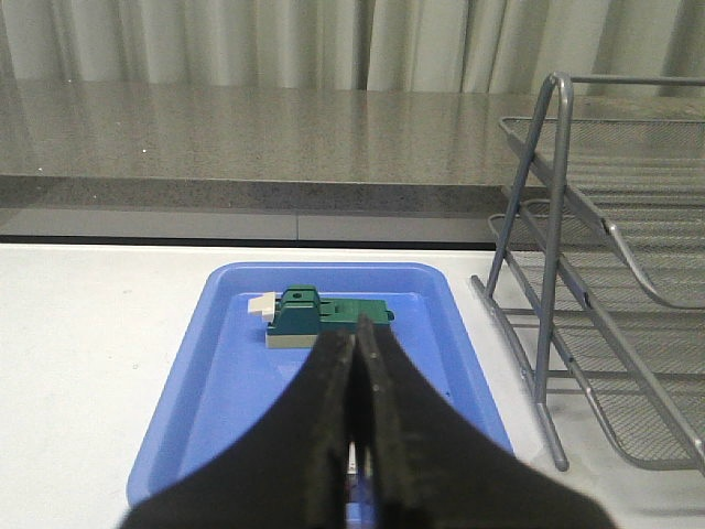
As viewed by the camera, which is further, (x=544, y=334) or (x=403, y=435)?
(x=544, y=334)

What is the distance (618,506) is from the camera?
0.384 meters

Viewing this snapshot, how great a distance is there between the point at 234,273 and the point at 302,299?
12.2 centimetres

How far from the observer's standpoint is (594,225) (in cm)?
37.1

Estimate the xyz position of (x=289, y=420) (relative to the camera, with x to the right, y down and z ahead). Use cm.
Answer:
(-1.0, 2.7, 8.0)

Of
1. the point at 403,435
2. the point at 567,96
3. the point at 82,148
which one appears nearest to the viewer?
the point at 403,435

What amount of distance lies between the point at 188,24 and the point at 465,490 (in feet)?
4.125

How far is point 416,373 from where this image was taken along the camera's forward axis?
0.313 feet

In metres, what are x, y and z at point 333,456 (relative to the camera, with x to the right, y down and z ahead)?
(-0.003, 0.031, 0.077)

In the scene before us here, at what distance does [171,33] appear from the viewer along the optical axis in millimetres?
1158

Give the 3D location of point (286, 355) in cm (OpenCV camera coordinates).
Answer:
(-6.3, 11.0, 51.4)

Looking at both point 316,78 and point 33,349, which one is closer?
point 33,349

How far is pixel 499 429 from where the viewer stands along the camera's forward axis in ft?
1.319

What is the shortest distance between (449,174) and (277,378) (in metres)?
0.376

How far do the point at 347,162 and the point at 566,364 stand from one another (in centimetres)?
43.7

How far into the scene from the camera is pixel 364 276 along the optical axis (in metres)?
0.616

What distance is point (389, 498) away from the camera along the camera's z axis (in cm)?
6.7

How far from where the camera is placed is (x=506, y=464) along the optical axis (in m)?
0.067

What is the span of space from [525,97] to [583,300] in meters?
0.921

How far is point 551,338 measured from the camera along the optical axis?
44.0 cm

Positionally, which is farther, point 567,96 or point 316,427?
point 567,96

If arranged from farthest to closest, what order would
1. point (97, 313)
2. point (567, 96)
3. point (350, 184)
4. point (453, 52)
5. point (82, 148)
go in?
point (453, 52), point (82, 148), point (350, 184), point (97, 313), point (567, 96)

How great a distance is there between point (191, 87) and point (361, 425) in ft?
3.915
